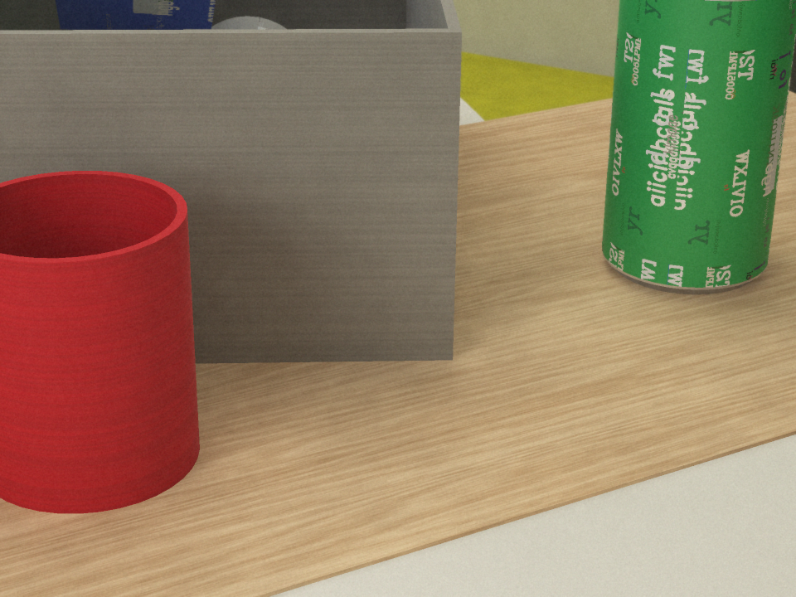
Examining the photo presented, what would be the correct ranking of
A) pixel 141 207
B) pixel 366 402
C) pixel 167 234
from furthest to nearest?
pixel 366 402, pixel 141 207, pixel 167 234

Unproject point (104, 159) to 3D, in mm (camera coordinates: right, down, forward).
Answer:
(-97, -46, 528)

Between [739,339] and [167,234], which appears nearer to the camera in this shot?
[167,234]

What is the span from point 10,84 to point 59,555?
15.7 cm

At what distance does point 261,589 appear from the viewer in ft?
1.455

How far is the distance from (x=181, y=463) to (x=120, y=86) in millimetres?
125

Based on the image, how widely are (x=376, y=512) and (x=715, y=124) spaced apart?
0.205 m

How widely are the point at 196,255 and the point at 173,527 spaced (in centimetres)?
11.1

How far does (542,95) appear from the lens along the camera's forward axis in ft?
10.935

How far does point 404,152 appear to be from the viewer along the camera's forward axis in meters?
0.531

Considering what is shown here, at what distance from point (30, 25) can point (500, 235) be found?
264mm

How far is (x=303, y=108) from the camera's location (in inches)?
20.59

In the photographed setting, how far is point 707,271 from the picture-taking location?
0.608 meters

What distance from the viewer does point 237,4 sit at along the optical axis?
2.516 feet

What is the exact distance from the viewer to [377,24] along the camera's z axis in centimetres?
77.4

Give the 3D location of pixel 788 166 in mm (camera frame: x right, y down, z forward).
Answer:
(182, -62, 742)

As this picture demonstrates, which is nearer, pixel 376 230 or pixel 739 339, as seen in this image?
pixel 376 230

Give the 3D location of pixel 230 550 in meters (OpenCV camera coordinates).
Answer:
(-0.048, 0.073, 0.460)

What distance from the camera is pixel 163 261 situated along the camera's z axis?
459mm

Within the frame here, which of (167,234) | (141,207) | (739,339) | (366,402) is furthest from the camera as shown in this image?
(739,339)

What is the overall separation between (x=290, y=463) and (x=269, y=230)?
0.278 ft

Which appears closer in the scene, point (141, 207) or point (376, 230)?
point (141, 207)

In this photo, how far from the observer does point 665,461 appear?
50.7 centimetres
